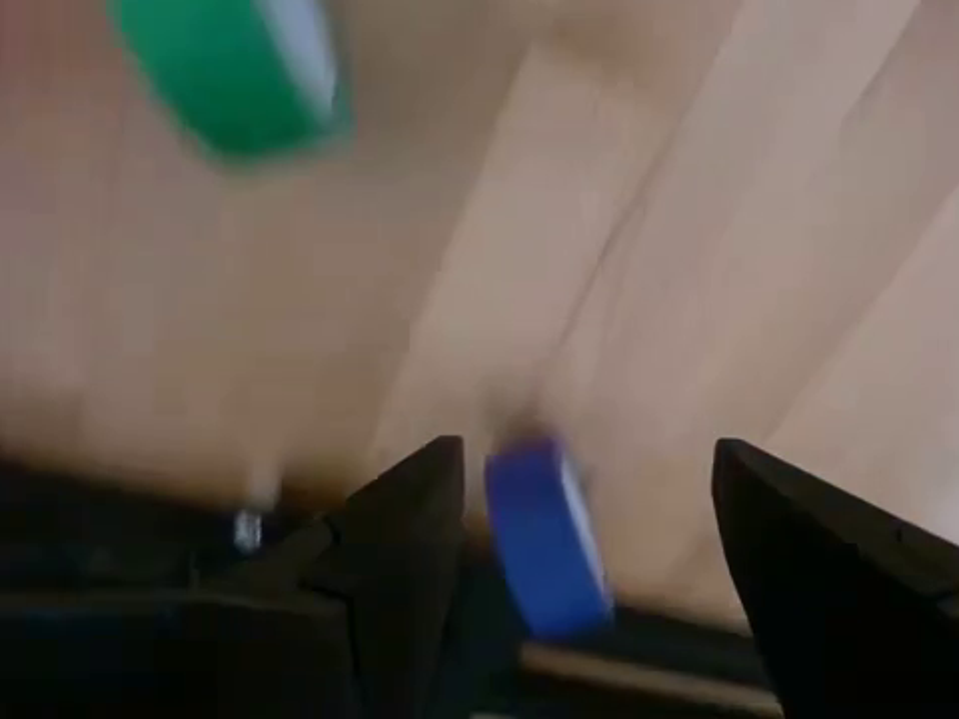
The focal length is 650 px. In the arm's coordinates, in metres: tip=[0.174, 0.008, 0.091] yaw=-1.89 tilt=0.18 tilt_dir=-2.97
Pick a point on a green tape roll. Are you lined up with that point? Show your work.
Green tape roll: pixel (238, 58)
Spot straight below the gripper: (540, 252)
Offset right in the image ≈ -0.060 m
Offset up in the image ≈ 0.059 m
Image right, in the arm's axes = (cos(yaw), sin(yaw)) = (cos(-1.89), sin(-1.89)) = (-0.314, -0.949)
Image up, in the arm's axes = (-sin(yaw), cos(yaw)) = (0.949, -0.314)
Move = offset right × image right + offset up × image up = -0.060 × (-0.314, -0.949) + 0.059 × (0.949, -0.314) = (0.075, 0.038) m
New position = tip + move = (0.174, 0.008) + (0.075, 0.038) = (0.249, 0.046) m
Length of the move = √(0.075² + 0.038²) = 0.084 m
Lined up (within 0.02 m)? 0.084 ≥ 0.02, so no
